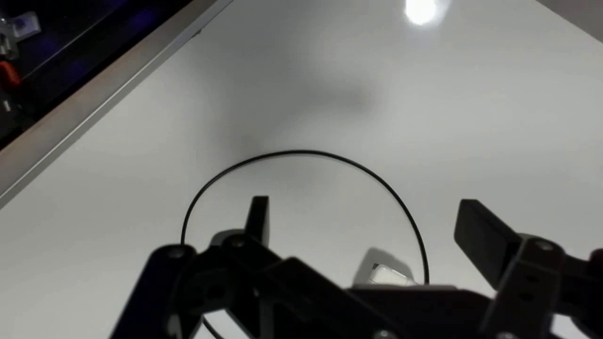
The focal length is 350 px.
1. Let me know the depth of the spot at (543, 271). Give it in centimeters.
I'd estimate 9.4 cm.
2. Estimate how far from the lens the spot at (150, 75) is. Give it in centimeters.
I'd estimate 41.4 cm.
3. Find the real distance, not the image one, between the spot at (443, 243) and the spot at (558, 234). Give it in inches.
That's roughly 4.4 in.
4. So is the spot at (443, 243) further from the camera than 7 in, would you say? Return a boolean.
True
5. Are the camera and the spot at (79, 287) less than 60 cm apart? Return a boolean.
True
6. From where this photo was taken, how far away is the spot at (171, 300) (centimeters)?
8.7 cm or so.
